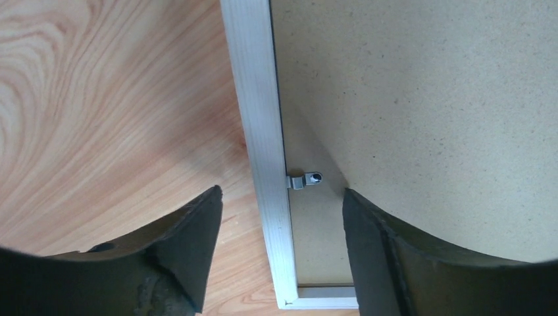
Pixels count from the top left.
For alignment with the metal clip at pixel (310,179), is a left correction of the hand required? no
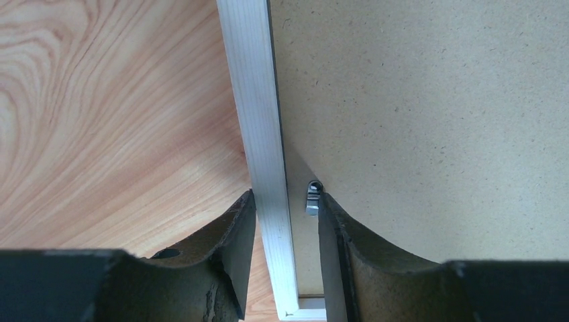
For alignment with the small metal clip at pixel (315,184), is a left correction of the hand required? no
